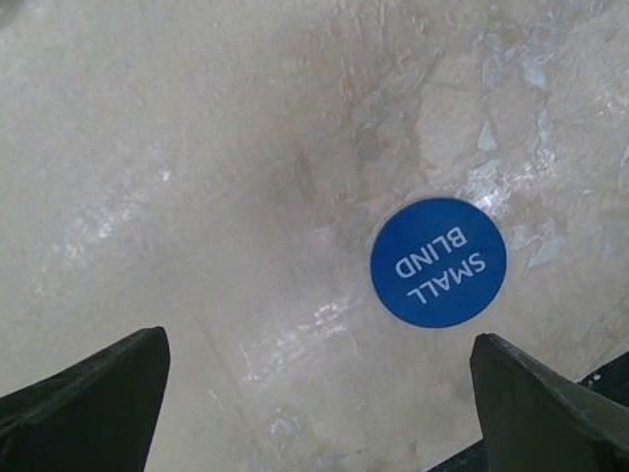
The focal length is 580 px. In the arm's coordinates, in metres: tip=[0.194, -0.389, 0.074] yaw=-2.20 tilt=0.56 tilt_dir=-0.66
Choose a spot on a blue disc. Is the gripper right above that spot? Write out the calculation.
Blue disc: at (440, 258)
Where the gripper would land: (321, 267)
Error right in the picture ~ 0.043 m
Error up in the picture ~ 0.004 m
Picture right, in the arm's axes = (cos(yaw), sin(yaw)) = (cos(-2.20), sin(-2.20)) = (-0.589, -0.808)
Picture up, in the arm's axes = (-sin(yaw), cos(yaw)) = (0.808, -0.589)
Move = error right * picture right + error up * picture up = 0.043 * (-0.589, -0.808) + 0.004 * (0.808, -0.589) = (-0.022, -0.037) m
Target = tip + move = (0.194, -0.389) + (-0.022, -0.037) = (0.172, -0.426) m
Distance to move = sqrt((-0.022)**2 + (-0.037)**2) = 0.043 m
Lined up (within 0.02 m)? 0.043 >= 0.02, so no
